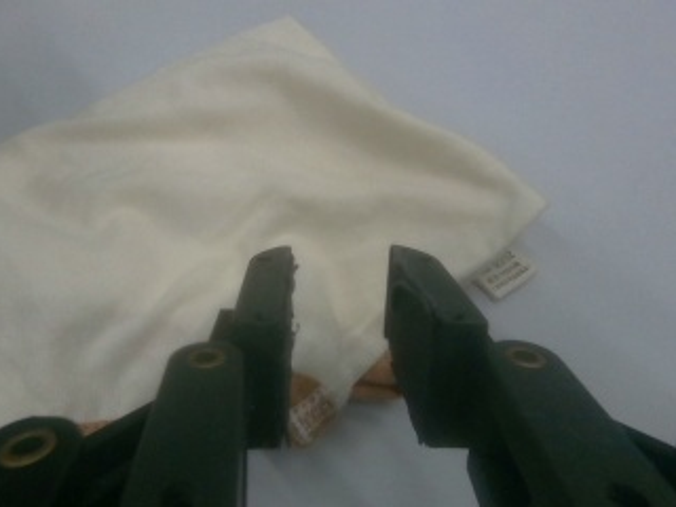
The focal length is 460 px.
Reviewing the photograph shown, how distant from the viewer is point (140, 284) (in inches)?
5.01

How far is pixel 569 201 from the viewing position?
17.4 centimetres

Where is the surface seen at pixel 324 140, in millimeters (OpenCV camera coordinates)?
(-5, -40, 162)

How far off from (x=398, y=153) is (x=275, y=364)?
10.2cm

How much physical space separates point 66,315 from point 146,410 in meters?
0.068

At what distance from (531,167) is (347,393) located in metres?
0.128

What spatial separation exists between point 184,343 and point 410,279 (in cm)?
6.7

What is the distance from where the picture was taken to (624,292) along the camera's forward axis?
0.512 ft

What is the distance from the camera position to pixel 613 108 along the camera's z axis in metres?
0.200

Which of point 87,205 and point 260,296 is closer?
point 260,296

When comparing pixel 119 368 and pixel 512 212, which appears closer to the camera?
pixel 119 368

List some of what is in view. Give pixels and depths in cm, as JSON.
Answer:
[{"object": "small white label", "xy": [505, 273], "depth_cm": 15.6}]

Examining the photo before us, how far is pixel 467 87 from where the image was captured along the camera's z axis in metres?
0.202

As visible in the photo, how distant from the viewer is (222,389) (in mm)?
61

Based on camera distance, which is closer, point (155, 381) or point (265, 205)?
point (155, 381)

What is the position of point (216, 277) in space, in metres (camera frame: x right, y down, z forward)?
(-0.037, 0.007, 0.136)

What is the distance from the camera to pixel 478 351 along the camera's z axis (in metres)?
0.074

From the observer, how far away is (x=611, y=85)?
20.8 centimetres
